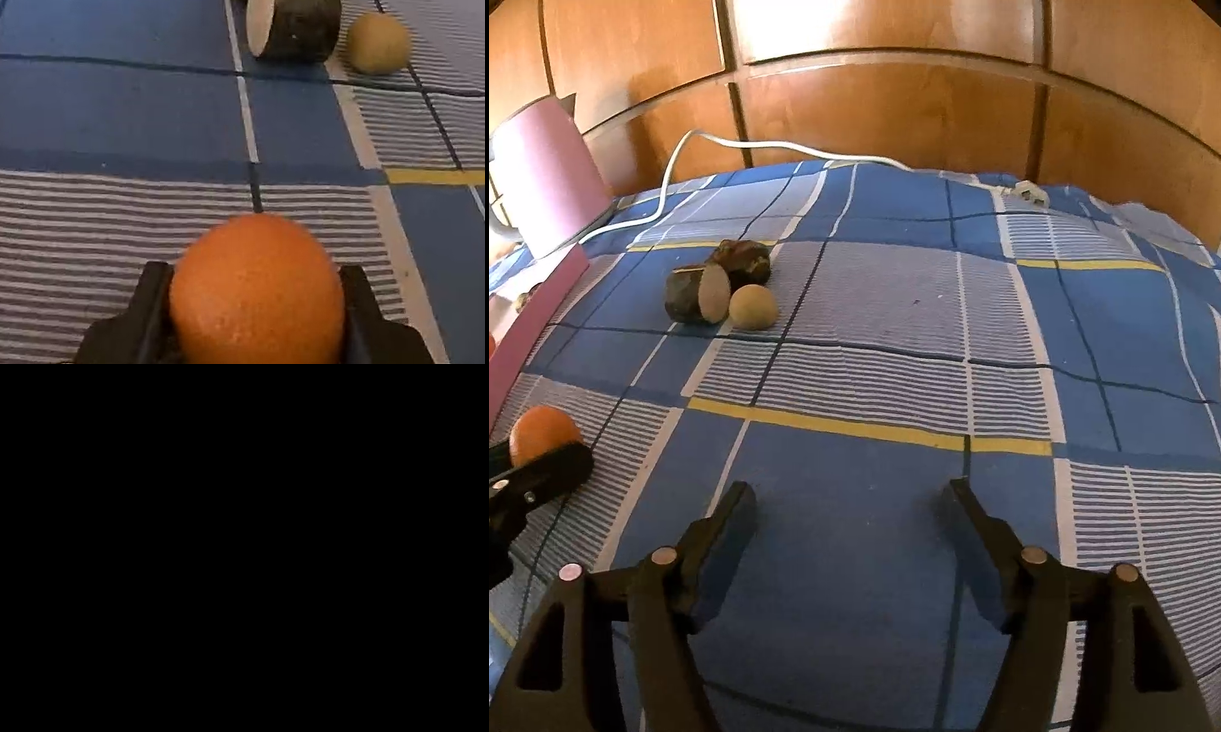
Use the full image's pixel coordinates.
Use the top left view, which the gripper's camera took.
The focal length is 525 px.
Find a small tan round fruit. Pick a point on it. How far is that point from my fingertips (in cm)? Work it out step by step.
Where the fingertips would meet: at (250, 277), depth ≈ 13.1 cm
Small tan round fruit: at (379, 44), depth ≈ 19.9 cm
Ahead = object depth - fingertip depth = 19.9 - 13.1 = 6.8 cm
Right of the fingertips ≈ 5.1 cm
Down from the fingertips ≈ -7.2 cm
Total distance = sqrt(ahead^2 + right^2 + down^2) = sqrt(6.8^2 + 5.1^2 + (-7.2)^2) = 11.1 cm
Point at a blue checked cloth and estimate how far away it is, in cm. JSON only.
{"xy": [86, 25], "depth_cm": 19.3}
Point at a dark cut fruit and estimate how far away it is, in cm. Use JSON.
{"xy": [294, 13], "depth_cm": 18.0}
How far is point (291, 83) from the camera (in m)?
0.195
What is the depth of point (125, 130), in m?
0.161
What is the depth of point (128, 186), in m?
0.147
